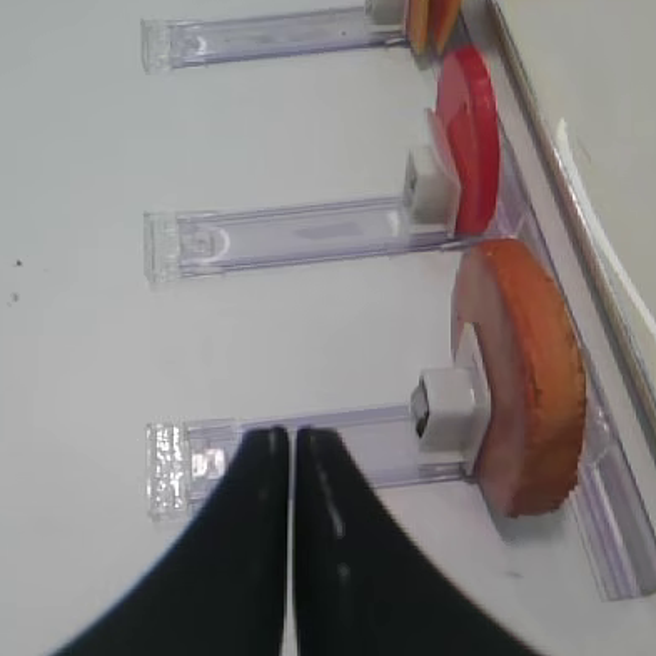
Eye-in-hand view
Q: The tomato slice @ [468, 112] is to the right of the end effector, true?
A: yes
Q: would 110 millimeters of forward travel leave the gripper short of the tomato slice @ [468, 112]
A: yes
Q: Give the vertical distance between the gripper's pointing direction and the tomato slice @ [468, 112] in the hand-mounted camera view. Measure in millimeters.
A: 8 millimeters up
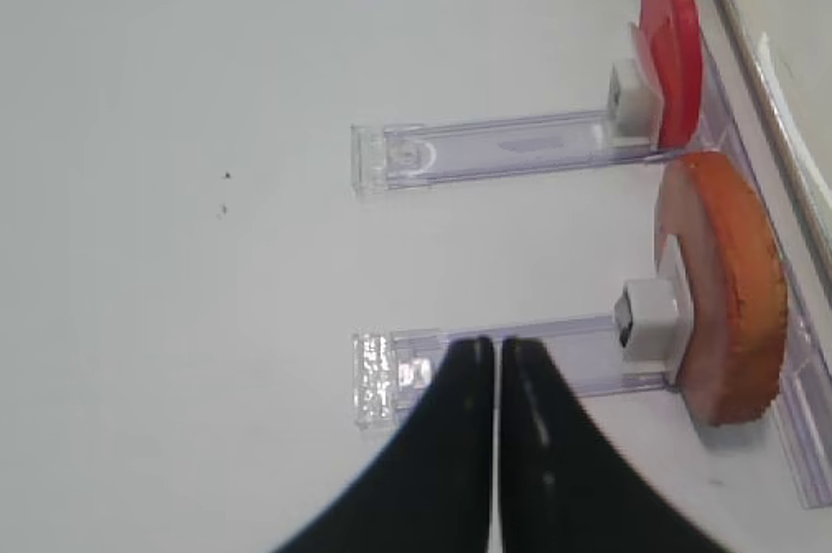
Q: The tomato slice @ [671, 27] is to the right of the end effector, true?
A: yes
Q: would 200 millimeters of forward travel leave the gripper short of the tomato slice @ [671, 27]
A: yes
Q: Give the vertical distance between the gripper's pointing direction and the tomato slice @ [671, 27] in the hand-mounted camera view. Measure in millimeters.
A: 8 millimeters up
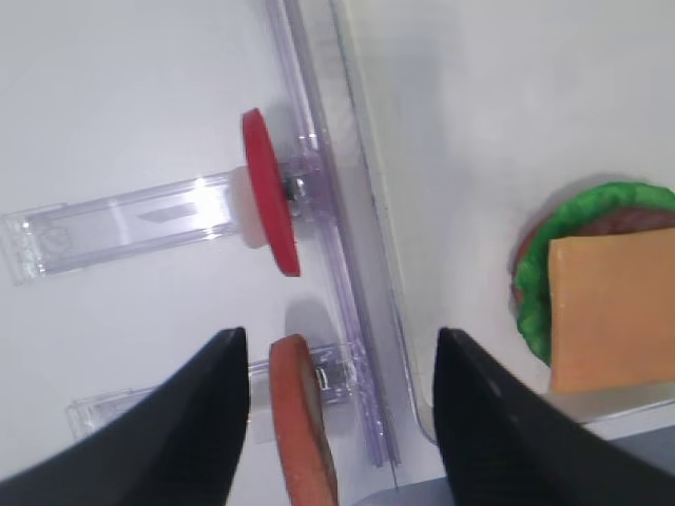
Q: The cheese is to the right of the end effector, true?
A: yes
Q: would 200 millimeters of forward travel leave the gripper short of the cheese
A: no
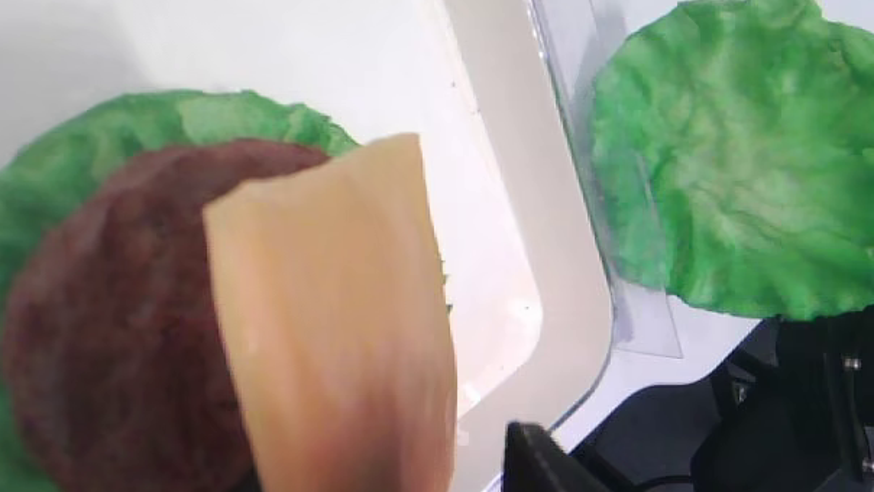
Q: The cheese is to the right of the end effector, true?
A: no
